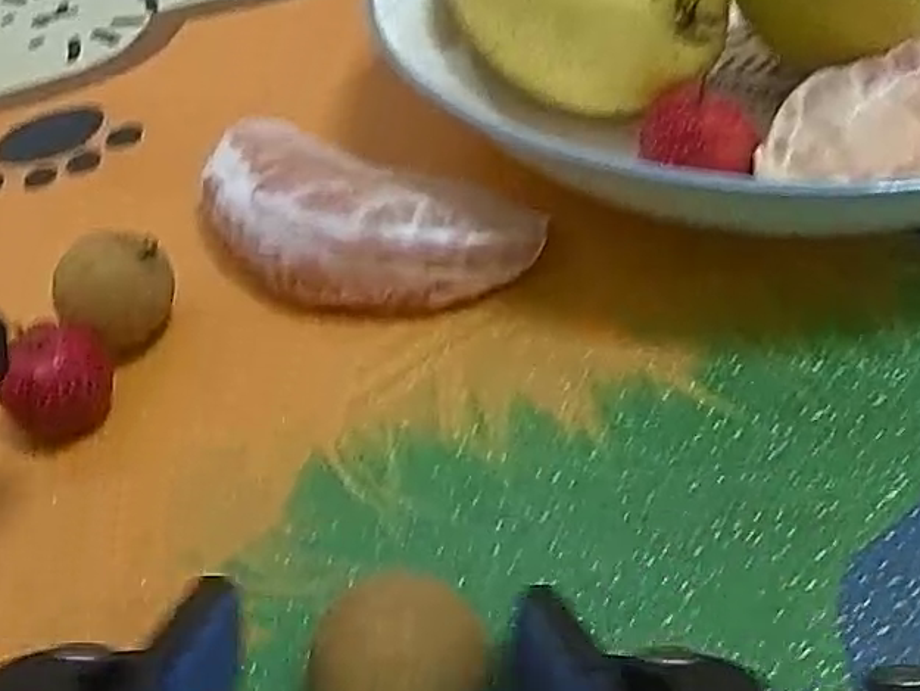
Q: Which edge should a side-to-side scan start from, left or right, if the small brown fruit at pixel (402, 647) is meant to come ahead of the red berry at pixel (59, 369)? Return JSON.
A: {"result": "right"}
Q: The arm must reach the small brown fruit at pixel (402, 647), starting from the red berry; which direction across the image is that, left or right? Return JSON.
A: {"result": "right"}
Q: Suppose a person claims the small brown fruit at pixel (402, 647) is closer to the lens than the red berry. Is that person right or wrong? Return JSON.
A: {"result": "right"}
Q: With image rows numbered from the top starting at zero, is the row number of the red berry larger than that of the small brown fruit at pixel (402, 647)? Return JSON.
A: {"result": "no"}
